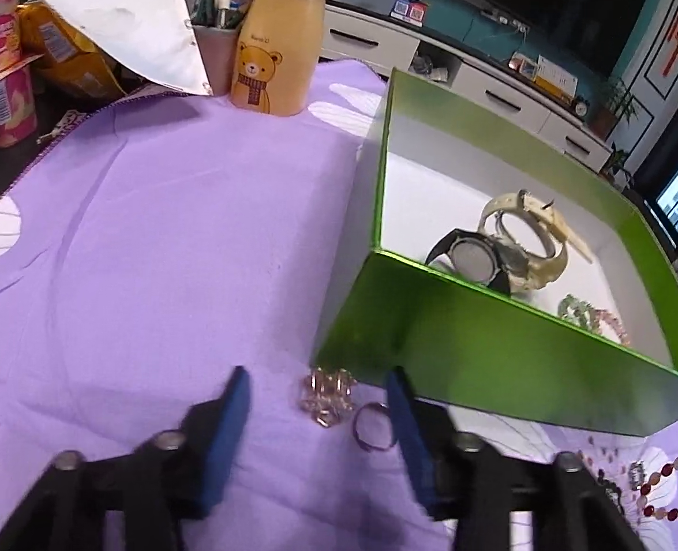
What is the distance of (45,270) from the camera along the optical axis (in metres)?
0.128

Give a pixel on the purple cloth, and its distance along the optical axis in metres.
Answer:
(133,240), 0.156 metres

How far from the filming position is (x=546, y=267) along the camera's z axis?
0.200 meters

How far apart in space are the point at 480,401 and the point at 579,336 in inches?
2.41

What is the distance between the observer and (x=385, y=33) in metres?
1.375

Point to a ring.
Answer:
(372, 427)

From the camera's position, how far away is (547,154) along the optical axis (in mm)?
248

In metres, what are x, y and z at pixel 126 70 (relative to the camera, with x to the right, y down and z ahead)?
(-0.177, -0.177, 0.224)

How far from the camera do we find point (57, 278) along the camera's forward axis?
0.128 meters

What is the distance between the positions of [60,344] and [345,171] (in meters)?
0.209

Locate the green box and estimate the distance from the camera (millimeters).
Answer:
[490, 345], 114 millimeters

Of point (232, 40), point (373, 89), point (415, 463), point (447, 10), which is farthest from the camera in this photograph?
point (447, 10)

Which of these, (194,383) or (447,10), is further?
(447,10)

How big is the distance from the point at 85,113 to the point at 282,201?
0.197 metres

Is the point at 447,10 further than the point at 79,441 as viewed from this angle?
Yes

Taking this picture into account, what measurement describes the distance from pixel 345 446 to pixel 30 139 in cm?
29.9

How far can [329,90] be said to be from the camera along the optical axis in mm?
345

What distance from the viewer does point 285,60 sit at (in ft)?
0.781

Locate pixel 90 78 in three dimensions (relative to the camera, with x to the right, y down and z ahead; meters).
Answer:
(-0.193, -0.159, 0.197)

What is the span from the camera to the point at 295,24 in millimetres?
219
